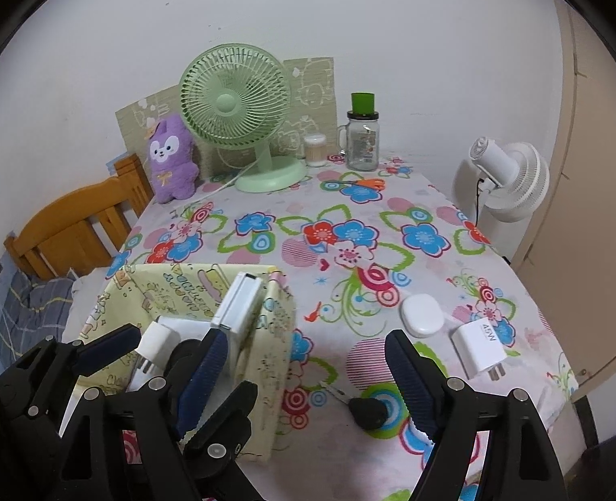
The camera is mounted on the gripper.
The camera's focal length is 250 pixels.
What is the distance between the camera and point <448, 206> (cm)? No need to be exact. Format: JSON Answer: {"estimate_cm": 43}
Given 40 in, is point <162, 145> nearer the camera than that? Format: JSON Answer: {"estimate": true}
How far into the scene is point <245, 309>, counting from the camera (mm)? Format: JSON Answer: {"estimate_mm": 146}
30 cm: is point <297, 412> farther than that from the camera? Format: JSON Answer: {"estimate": false}
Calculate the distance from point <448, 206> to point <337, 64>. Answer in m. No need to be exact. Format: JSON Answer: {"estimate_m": 0.44}
